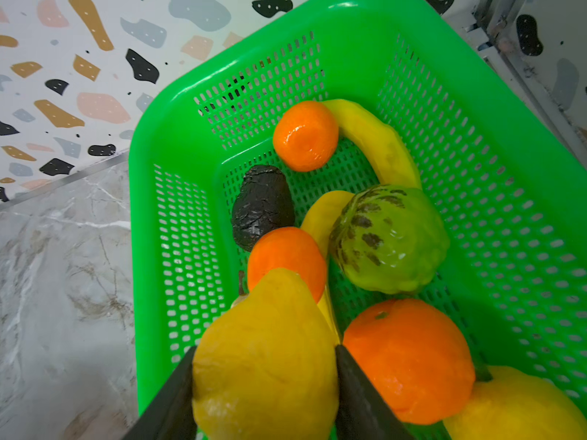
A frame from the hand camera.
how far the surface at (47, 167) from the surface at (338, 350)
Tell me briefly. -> Somewhere around 0.543 m.
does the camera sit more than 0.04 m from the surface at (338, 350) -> yes
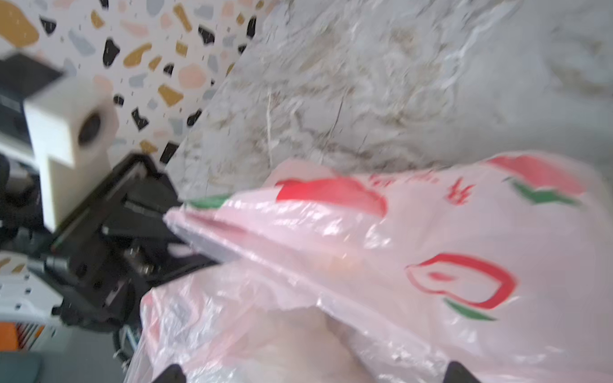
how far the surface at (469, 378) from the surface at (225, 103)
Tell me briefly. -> Somewhere around 0.666 m.
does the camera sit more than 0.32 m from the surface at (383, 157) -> yes
